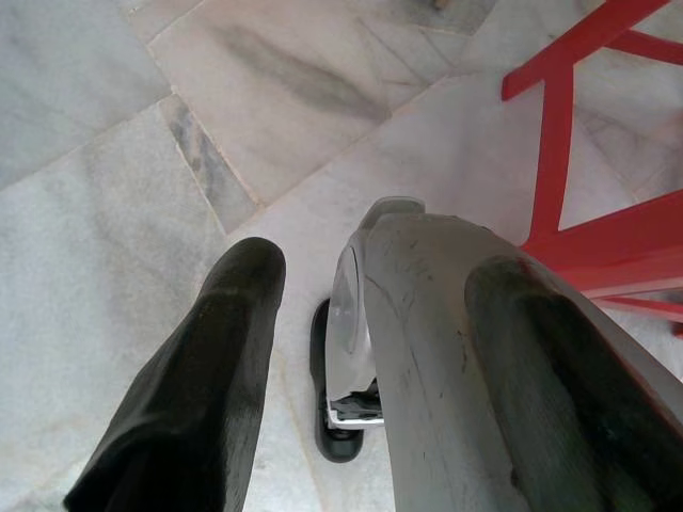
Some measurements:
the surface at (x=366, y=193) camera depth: 0.598 m
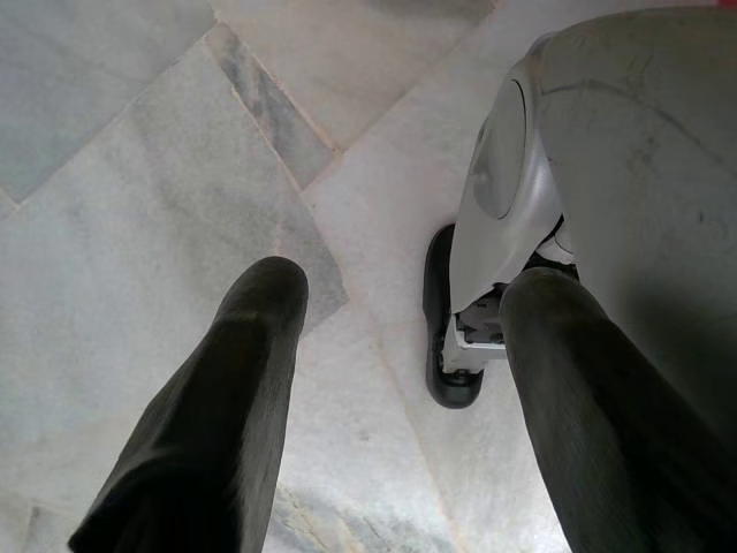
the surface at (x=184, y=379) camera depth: 0.063 m
